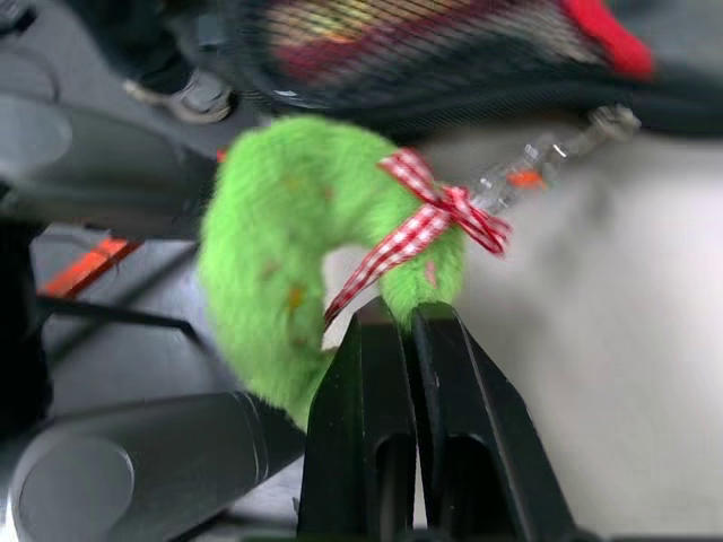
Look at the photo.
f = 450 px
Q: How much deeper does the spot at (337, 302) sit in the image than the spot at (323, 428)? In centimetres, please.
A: 4.7 cm.
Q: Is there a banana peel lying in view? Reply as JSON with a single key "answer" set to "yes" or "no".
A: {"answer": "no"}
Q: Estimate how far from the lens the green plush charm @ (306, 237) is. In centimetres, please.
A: 9.8 cm.
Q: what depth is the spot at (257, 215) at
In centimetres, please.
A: 8.8 cm.
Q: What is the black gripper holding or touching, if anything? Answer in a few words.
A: A fuzzy green plush toy
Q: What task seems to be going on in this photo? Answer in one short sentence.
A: The gripper seems to be grasping a fuzzy toy charm attached to a bag.
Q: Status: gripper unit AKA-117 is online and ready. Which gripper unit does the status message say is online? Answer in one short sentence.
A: The gripper unit online is AKA-117.
